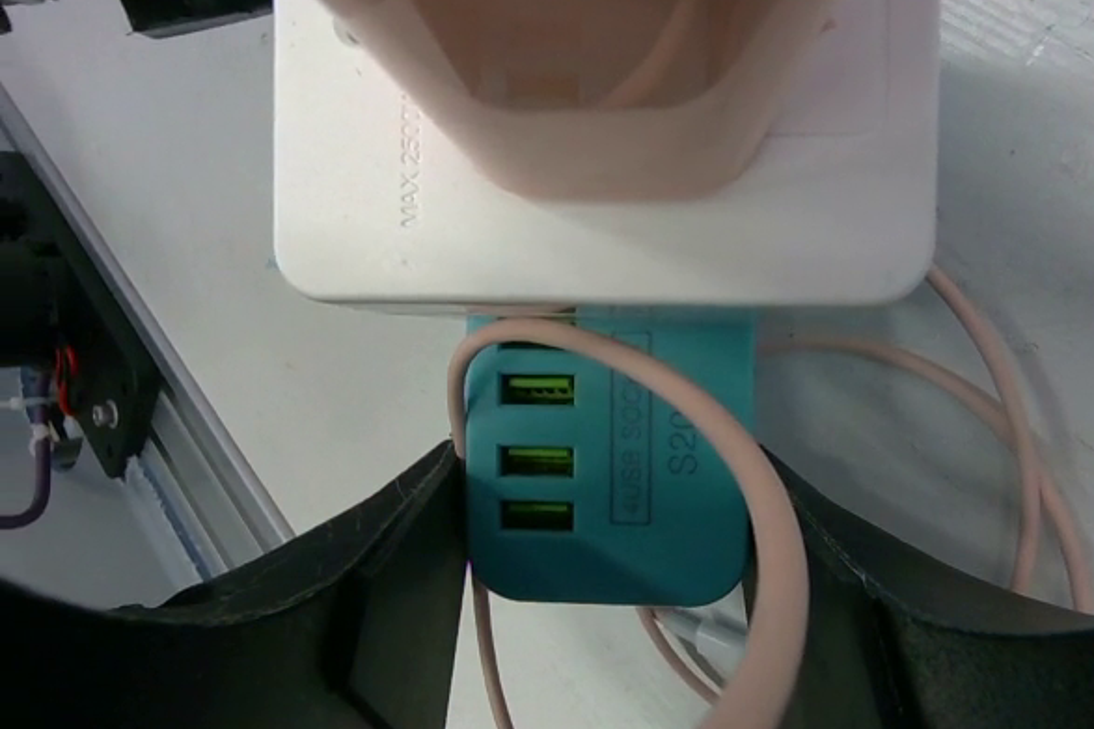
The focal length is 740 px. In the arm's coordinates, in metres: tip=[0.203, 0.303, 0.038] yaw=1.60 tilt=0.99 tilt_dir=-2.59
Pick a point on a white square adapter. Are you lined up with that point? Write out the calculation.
White square adapter: at (386, 220)
Spot straight below the gripper: (604, 459)
Gap right in the picture ≈ 0.011 m (as if seen from straight overhead; perspective puts the point's pixel left of the landing spot)
Gap up in the picture ≈ 0.041 m
Picture right, in the arm's axes = (cos(yaw), sin(yaw)) = (cos(1.60), sin(1.60)) = (-0.029, 1.000)
Picture up, in the arm's axes = (-sin(yaw), cos(yaw)) = (-1.000, -0.029)
Move = gap right · picture right + gap up · picture up = 0.011 · (-0.029, 1.000) + 0.041 · (-1.000, -0.029) = (-0.041, 0.010) m
New position = tip + move = (0.203, 0.303) + (-0.041, 0.010) = (0.162, 0.313) m
Distance to move = √((-0.041)² + 0.010²) = 0.042 m
Lined up (within 0.02 m)? 0.042 ≥ 0.02, so no
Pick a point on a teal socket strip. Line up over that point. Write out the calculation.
Teal socket strip: at (602, 500)
Spot straight below the gripper: (604, 459)
Gap right in the picture ≈ 0.018 m
Gap up in the picture ≈ -0.001 m
Picture right, in the arm's axes = (cos(yaw), sin(yaw)) = (cos(1.60), sin(1.60)) = (-0.029, 1.000)
Picture up, in the arm's axes = (-sin(yaw), cos(yaw)) = (-1.000, -0.029)
Move = gap right · picture right + gap up · picture up = 0.018 · (-0.029, 1.000) + (-0.001) · (-1.000, -0.029) = (0.000, 0.018) m
New position = tip + move = (0.203, 0.303) + (0.000, 0.018) = (0.203, 0.321) m
Distance to move = √(0.000² + 0.018²) = 0.018 m
Lined up before moving (within 0.02 m)? 0.018 < 0.02, so yes
